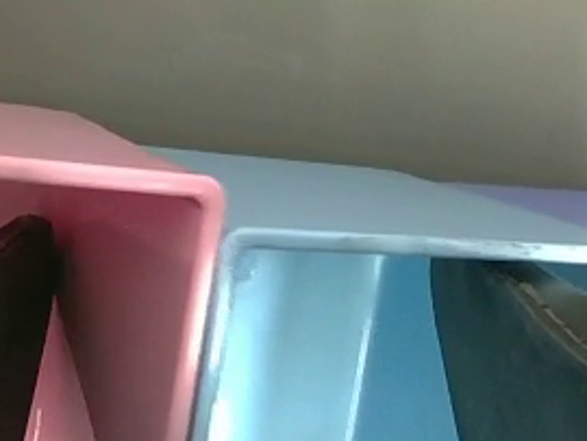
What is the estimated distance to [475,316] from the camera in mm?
122

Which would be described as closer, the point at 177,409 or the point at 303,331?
the point at 177,409

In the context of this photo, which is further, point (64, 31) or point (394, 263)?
point (394, 263)

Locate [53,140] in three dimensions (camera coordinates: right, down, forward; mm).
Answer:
(-30, -10, 104)

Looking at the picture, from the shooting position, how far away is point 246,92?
16.3 cm

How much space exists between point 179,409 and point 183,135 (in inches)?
2.91

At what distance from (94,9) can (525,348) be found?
92mm

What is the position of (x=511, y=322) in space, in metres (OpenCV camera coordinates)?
(0.026, 0.012, 0.105)

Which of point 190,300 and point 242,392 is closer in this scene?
point 190,300

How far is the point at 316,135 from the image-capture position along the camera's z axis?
0.173 m

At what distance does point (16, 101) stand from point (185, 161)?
0.032 metres

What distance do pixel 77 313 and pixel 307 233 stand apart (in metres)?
0.048

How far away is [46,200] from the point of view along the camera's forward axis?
0.147 meters

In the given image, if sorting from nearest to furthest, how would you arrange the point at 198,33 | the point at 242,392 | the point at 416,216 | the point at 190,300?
the point at 190,300
the point at 416,216
the point at 198,33
the point at 242,392

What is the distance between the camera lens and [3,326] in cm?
12.0

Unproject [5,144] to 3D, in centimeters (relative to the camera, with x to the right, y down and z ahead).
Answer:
(-3.2, -0.8, 9.2)

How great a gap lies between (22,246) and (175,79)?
45 millimetres

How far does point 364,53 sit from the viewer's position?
173mm

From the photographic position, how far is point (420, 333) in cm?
18.1

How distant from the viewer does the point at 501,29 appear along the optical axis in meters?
0.187

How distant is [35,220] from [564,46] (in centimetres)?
12.6

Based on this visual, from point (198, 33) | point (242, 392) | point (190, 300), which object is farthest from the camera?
point (242, 392)

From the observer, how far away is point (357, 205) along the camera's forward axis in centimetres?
12.7
